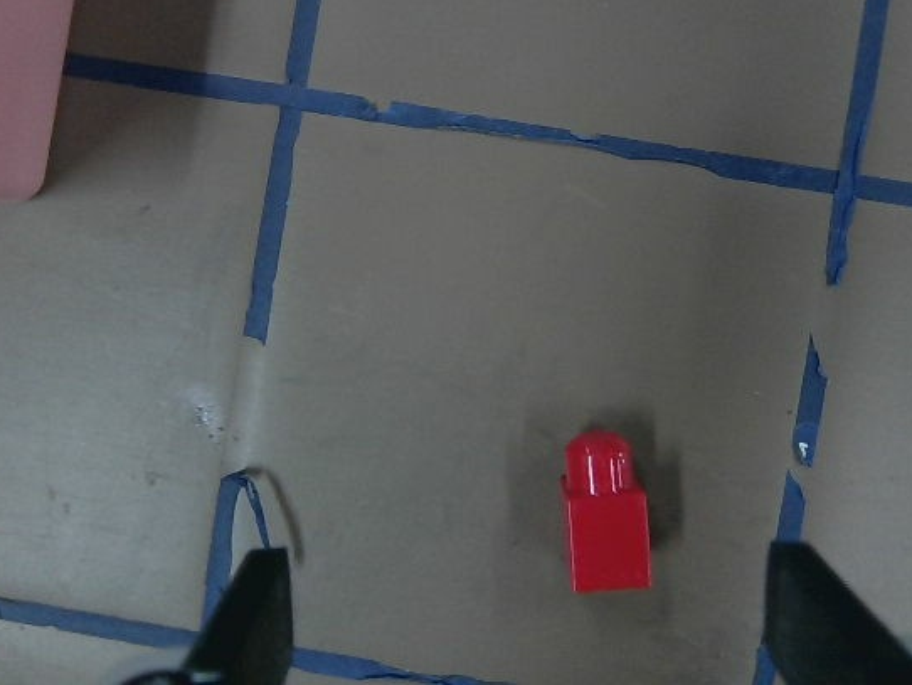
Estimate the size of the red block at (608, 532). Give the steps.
Physical span ≈ 6.1 cm
Edge pixels: (598, 429), (614, 590)
Apparent span = √((614 - 598)² + (590 - 429)²) = 162 px
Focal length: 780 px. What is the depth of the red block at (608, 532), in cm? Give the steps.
Distance from the camera = focal length · physical span / apparent span = 780 · 6.1 / 162 = 29.4 cm
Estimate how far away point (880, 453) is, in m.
0.330
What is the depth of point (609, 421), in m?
0.333
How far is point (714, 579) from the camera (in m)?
0.334
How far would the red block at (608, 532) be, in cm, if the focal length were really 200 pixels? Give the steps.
Distance from the camera = focal length · physical span / apparent span = 200 · 6.1 / 162 = 7.5 cm
